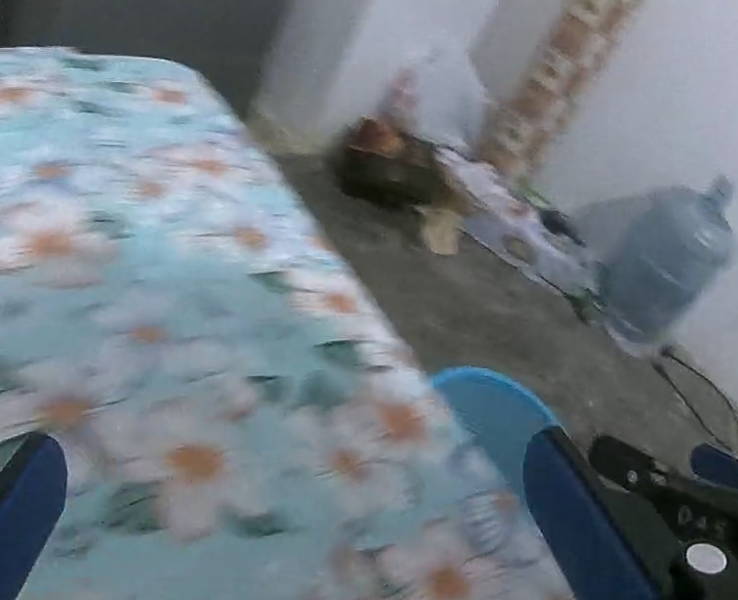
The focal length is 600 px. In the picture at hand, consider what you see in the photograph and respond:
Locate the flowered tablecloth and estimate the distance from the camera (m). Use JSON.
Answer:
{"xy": [197, 280], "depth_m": 0.331}

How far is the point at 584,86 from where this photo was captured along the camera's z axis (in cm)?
138.8

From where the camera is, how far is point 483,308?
4.249ft

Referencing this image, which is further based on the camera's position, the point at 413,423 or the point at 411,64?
the point at 411,64

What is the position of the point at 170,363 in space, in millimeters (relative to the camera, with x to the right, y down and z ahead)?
(-94, 31, 276)

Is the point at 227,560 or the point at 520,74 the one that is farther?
the point at 520,74

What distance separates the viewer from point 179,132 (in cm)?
43.1

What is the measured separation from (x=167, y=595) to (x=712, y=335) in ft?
5.435

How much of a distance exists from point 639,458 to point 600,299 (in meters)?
1.302

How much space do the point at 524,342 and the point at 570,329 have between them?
18.6 centimetres

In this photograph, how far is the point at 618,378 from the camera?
133.3 cm

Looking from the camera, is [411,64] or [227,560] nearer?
[227,560]

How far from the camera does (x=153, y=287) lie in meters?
0.306

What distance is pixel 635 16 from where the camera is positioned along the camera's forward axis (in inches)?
52.89

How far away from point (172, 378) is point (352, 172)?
3.755 feet

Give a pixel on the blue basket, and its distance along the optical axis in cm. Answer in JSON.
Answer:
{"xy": [490, 407], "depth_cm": 83.7}

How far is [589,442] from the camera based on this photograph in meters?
1.141

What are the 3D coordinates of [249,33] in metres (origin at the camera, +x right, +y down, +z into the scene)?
(-0.242, -0.560, 1.159)

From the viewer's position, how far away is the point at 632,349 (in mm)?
1433
